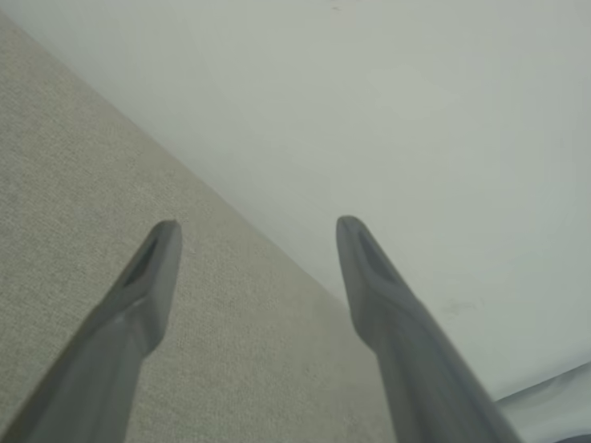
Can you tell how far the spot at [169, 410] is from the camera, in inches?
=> 9.3 in or so.
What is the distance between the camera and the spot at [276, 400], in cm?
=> Roughly 32.5 cm from the viewpoint.
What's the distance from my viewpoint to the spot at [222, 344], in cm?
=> Estimated at 30.8 cm.
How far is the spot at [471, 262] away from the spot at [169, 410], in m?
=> ~0.770 m
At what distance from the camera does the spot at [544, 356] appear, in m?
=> Roughly 1.128 m from the viewpoint.
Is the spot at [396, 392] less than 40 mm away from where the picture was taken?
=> no
